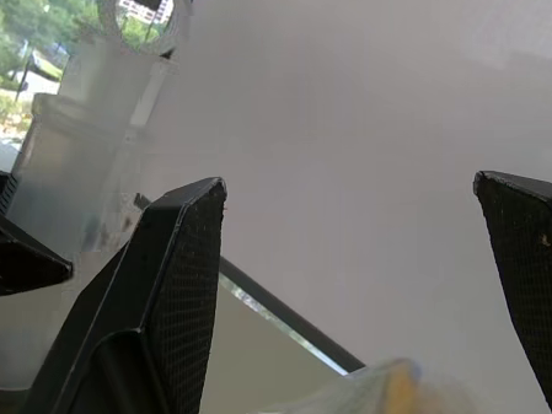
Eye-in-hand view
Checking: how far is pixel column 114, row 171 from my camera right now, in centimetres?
~18.4 centimetres

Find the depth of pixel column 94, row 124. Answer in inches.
~7.0 inches

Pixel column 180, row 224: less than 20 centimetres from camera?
yes

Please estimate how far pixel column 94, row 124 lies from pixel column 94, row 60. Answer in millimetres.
~23 millimetres

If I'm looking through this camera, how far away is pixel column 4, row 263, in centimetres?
~16.3 centimetres

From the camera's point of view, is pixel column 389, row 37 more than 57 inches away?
no

